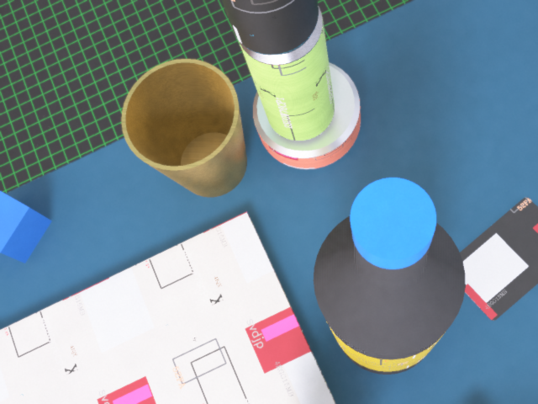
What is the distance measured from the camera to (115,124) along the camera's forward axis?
1.55 metres

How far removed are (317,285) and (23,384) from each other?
0.995ft

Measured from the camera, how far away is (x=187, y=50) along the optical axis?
157.6 cm

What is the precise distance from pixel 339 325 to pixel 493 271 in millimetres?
228

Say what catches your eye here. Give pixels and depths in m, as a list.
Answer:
- bottle (389, 278): 0.280 m
- cup (187, 126): 0.579 m

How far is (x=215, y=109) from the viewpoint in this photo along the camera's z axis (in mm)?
559

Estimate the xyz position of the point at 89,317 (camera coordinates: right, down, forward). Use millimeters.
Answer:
(-141, 91, 557)

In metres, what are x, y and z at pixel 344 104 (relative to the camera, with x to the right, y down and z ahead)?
(0.059, -0.076, 0.553)

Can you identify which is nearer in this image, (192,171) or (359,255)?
(359,255)

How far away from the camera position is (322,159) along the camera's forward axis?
21.93 inches

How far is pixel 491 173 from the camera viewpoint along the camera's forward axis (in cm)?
55.6

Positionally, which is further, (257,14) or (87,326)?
(87,326)

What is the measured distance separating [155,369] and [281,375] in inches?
3.76

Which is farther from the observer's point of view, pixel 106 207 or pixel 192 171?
pixel 106 207

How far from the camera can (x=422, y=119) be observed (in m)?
0.58

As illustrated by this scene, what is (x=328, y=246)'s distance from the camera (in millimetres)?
356

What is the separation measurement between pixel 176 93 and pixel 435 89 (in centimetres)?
21.2

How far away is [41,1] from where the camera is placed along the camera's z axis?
1671mm
